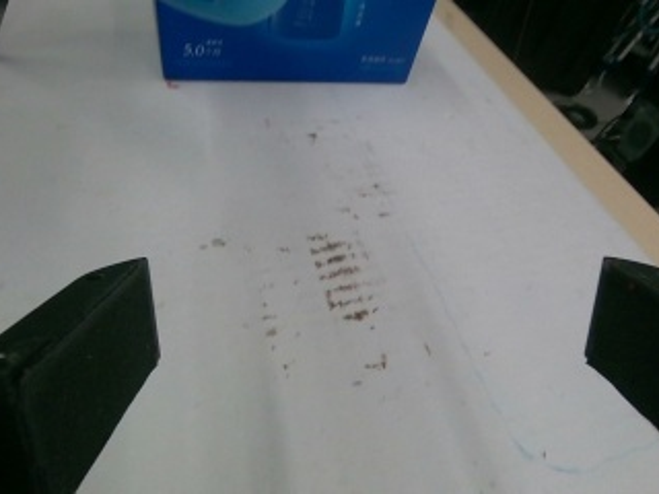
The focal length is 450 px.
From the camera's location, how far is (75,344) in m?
0.065

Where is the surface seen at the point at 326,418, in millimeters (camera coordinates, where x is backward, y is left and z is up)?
(-236, 2, -91)

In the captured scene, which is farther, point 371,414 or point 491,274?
point 491,274

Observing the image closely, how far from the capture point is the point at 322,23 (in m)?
0.399

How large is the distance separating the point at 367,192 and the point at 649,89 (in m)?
2.222

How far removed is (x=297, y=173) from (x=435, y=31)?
36.0 cm

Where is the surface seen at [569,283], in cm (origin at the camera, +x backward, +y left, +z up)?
(-33.1, -17.9, -2.7)

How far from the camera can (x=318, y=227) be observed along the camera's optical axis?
1.058 feet

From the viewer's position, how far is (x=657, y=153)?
135.7cm

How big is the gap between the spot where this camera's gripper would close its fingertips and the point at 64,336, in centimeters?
6.8

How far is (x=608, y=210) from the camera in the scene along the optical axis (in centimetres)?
39.8

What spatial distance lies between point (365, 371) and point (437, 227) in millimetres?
138

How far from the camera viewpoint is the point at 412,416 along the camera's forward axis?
0.802ft

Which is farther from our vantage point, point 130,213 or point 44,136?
point 44,136

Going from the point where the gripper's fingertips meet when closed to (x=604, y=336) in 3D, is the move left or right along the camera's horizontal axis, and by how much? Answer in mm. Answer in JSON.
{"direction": "right", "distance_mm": 46}

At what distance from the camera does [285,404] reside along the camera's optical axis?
0.776 feet

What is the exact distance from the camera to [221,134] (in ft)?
1.210

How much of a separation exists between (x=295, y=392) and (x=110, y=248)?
0.147m

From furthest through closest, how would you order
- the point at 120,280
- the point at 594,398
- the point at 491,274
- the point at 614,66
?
the point at 614,66
the point at 491,274
the point at 594,398
the point at 120,280

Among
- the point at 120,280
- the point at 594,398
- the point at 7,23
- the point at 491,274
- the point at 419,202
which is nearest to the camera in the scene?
the point at 120,280

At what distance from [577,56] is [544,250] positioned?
6.503 ft

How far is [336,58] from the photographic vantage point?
43.0 cm

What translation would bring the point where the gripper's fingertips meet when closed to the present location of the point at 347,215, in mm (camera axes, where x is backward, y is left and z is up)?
(-223, -4, 30)

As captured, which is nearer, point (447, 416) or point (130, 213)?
point (447, 416)

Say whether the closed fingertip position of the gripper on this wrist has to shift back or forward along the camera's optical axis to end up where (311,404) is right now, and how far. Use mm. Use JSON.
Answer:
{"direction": "forward", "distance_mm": 127}

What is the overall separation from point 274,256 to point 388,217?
0.096 meters

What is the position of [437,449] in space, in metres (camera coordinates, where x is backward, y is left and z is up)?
(-0.236, -0.057, -0.107)
